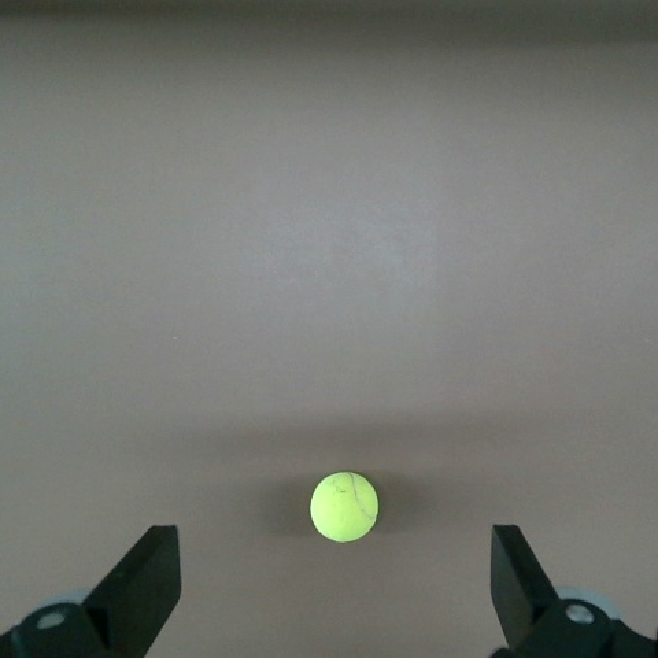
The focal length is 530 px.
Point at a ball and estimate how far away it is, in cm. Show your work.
Position in the image: (343, 506)
Edges: (344, 470), (344, 542)
Size in the image = 542 - 470 = 72 px
Actual size ≈ 6.6 cm
Depth = focal length · actual size / size in the image = 530 · 6.6 / 72 = 48.6 cm
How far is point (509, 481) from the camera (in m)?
0.555
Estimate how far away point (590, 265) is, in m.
0.546
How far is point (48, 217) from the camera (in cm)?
53.0
